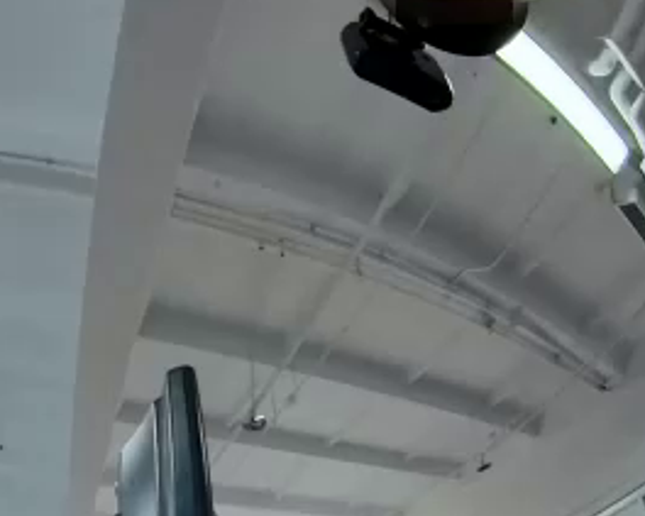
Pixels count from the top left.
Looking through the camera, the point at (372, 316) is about 3.58 meters away.
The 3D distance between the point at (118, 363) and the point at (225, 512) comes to 5.22 meters.
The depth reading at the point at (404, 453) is 5.27 meters.
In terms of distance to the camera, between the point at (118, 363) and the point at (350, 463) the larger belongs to the point at (350, 463).
